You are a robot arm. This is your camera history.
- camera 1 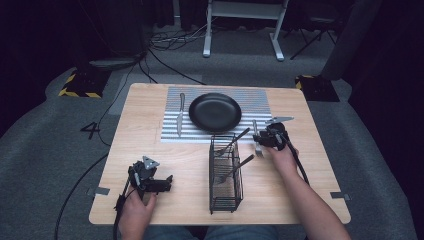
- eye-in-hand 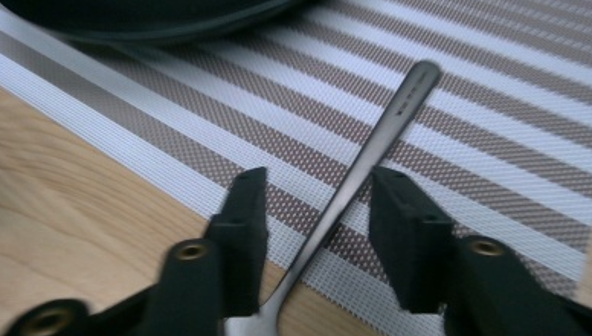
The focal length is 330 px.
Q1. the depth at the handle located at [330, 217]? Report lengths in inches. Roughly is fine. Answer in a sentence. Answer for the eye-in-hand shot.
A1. In camera coordinates, the handle located at [330, 217] has a depth of 5 inches.

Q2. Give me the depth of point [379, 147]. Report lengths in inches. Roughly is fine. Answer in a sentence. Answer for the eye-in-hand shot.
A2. Point [379, 147] is at a depth of 5 inches.

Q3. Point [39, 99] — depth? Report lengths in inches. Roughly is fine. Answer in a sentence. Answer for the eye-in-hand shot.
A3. The camera's distance to point [39, 99] comes out to 6 inches.

